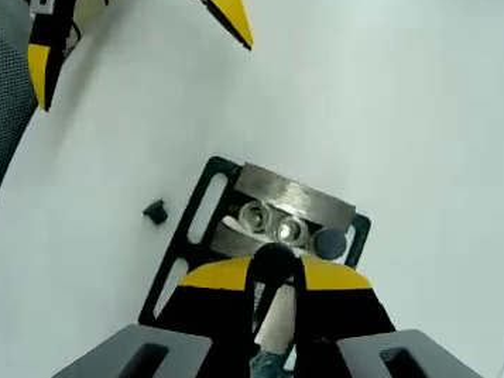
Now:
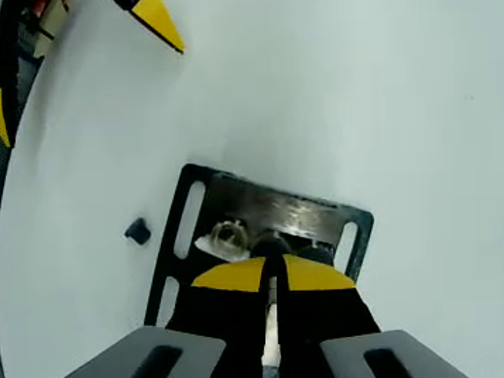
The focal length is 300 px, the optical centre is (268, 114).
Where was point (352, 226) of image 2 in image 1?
[351, 228]
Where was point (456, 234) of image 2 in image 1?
[441, 246]
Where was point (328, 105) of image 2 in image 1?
[341, 121]
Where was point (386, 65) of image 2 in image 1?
[391, 95]
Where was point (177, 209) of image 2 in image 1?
[197, 197]
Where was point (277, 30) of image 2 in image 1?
[303, 53]
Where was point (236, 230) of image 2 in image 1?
[263, 210]
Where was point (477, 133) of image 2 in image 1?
[463, 161]
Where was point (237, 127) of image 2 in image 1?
[262, 129]
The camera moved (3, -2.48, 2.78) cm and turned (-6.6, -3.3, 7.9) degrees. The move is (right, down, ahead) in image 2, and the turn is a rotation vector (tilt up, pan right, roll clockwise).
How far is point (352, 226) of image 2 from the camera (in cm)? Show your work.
Same point in image 1: (351, 228)
Lens distortion: too large to triangulate
Estimated depth ≈ 18.3 cm
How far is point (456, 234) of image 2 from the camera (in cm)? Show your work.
Same point in image 1: (441, 246)
Lens distortion: too large to triangulate
Estimated depth ≈ 18.4 cm
